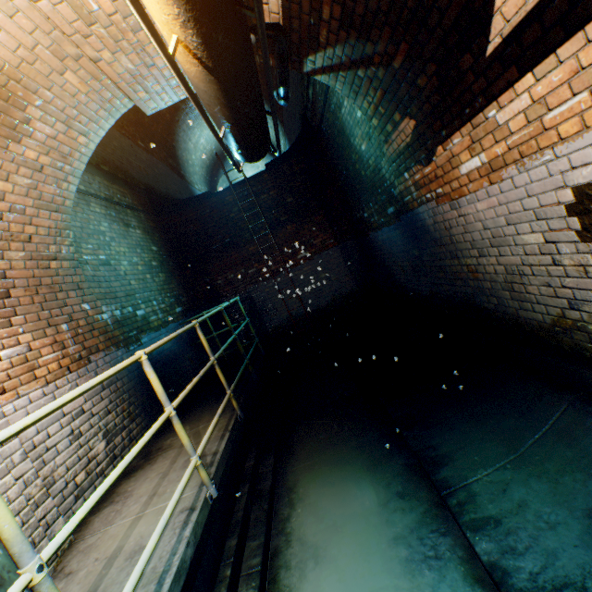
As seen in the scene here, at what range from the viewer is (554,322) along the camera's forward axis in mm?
2492

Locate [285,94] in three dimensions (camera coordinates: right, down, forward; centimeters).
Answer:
(-13, -247, 363)

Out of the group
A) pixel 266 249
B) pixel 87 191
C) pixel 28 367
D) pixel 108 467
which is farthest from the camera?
pixel 266 249

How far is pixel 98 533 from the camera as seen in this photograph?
97.8 inches

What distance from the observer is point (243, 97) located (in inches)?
82.3

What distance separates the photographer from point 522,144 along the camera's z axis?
203 centimetres

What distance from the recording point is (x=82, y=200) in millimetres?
4926

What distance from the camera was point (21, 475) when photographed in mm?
2365

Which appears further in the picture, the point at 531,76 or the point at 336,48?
the point at 336,48

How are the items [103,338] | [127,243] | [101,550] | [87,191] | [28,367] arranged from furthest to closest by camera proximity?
[127,243] → [87,191] → [103,338] → [28,367] → [101,550]

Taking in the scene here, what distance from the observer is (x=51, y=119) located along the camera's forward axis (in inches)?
114

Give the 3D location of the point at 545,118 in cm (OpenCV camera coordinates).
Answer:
(152, -108, 180)

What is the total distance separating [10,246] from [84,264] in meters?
1.34

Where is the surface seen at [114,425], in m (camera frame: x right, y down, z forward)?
(-2.20, 1.56, 3.58)

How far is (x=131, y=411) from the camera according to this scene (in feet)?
13.0

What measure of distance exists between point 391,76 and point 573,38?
5.18 ft

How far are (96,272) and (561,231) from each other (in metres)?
5.41

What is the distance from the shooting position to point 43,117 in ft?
9.20

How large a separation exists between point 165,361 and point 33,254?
8.61 ft

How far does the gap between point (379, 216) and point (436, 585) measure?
16.2 feet

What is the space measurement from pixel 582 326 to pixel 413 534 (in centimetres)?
209

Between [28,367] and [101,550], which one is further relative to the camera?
[28,367]

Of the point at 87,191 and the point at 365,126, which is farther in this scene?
the point at 87,191
